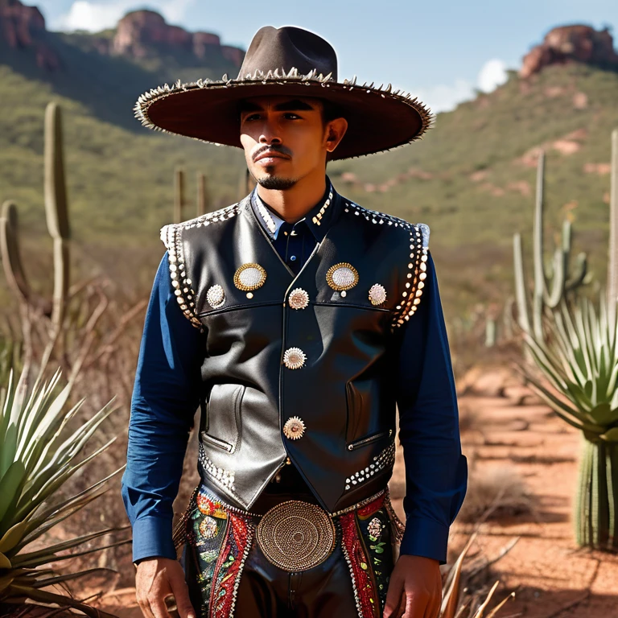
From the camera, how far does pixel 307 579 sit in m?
2.15

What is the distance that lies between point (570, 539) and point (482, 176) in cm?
3814

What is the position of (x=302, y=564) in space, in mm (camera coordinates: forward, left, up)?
(2154, 16, -674)

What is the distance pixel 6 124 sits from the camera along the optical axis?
36.9m

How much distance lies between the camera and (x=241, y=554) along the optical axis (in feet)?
7.13

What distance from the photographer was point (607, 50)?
187ft

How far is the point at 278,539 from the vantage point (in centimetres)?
217

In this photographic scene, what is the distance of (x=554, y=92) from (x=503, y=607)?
4955 centimetres

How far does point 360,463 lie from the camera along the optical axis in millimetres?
2207

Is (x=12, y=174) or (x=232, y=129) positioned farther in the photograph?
(x=12, y=174)

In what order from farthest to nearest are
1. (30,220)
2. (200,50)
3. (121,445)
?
(200,50), (30,220), (121,445)

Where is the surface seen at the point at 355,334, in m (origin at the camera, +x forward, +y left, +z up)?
(2.21, -0.13, -0.07)

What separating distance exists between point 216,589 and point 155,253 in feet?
64.7

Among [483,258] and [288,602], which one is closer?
[288,602]

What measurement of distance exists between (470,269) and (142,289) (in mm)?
20217

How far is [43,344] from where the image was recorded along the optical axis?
7633mm

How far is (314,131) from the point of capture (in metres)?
2.30

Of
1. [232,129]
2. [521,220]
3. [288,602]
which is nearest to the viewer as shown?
[288,602]

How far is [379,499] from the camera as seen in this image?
229 centimetres

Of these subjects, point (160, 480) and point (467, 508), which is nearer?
point (160, 480)

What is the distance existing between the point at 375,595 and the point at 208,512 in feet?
1.65

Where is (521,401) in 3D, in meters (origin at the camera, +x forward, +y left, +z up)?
(12.66, -3.30, -1.43)

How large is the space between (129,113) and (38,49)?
7.20 metres
